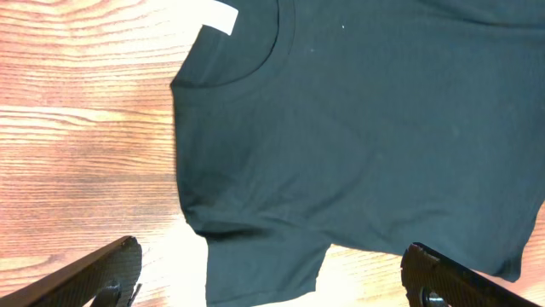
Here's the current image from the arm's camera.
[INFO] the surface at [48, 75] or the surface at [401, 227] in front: the surface at [48, 75]
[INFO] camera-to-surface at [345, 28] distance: 34 cm
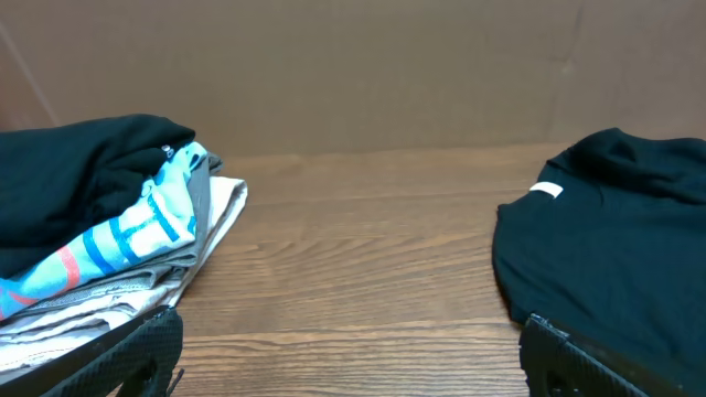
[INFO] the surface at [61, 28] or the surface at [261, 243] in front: the surface at [261, 243]
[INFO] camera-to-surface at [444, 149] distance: 61 cm
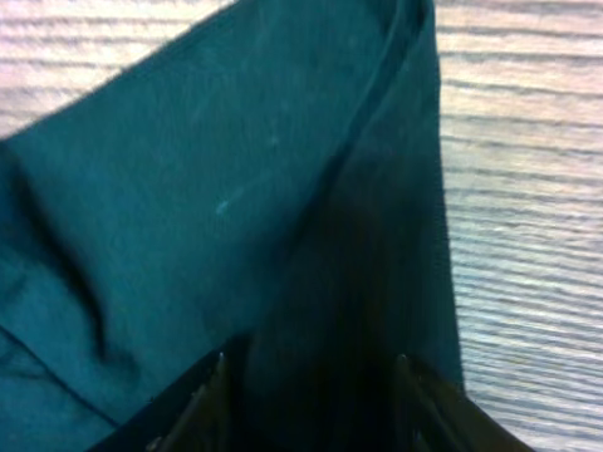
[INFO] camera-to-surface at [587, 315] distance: 11 cm
